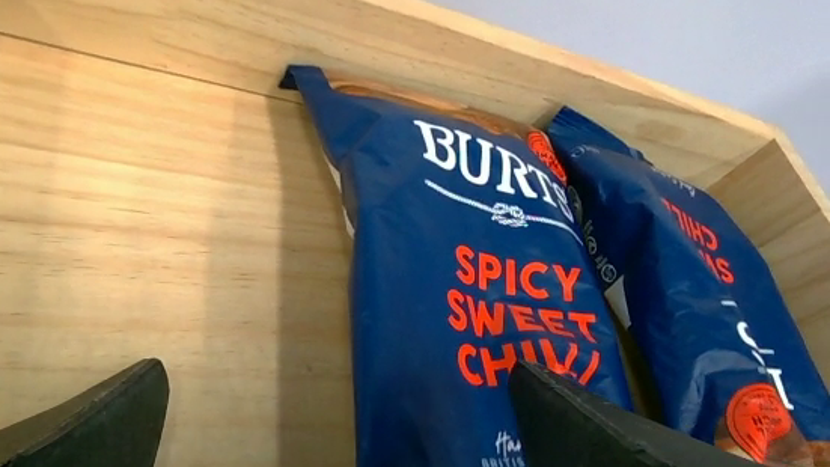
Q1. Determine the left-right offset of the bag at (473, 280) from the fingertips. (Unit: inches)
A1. For the fingers to line up with the bag at (473, 280), the hand should shift 1.6 inches to the right.

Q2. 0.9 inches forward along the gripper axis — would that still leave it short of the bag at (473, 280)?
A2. Yep

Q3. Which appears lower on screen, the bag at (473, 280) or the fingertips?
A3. The fingertips are lower in the camera image.

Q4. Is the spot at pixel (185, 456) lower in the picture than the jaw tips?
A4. Yep.

